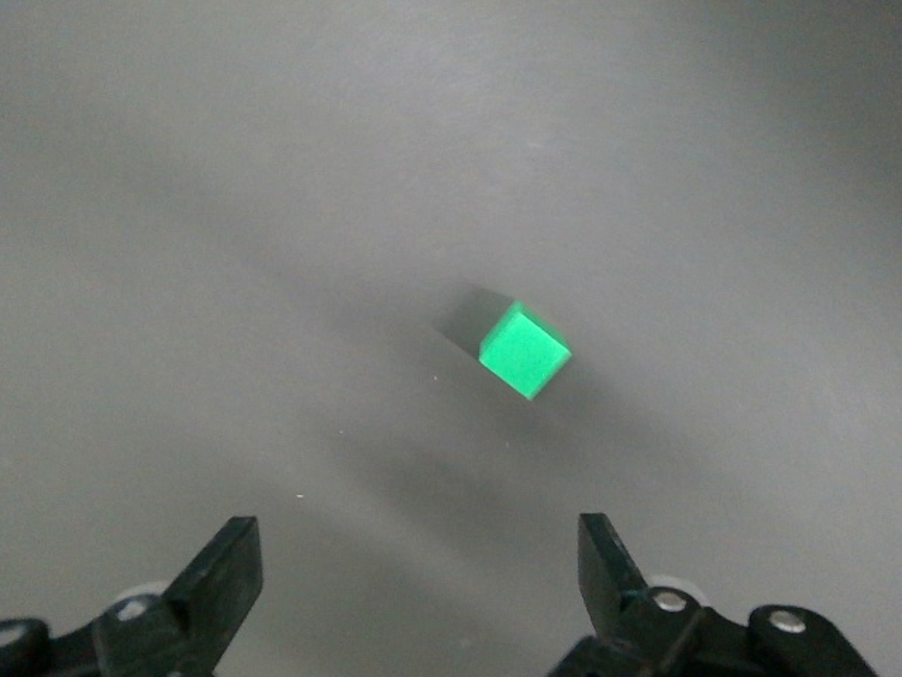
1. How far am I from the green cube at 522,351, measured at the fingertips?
0.148 m
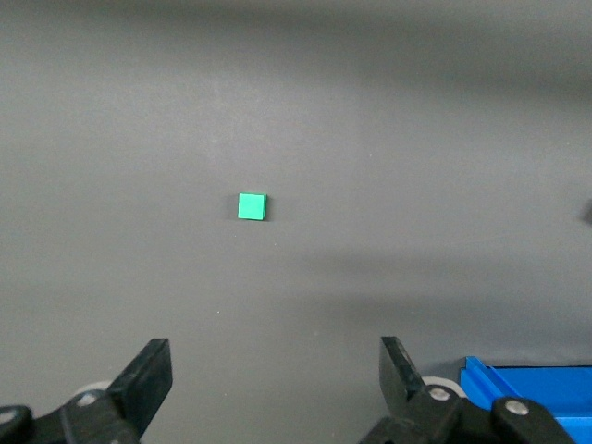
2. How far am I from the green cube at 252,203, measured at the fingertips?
0.382 m
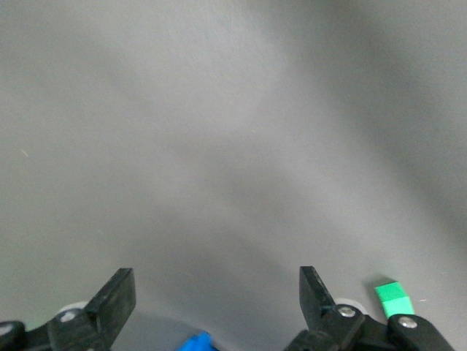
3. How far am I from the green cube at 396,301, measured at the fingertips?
0.406 m
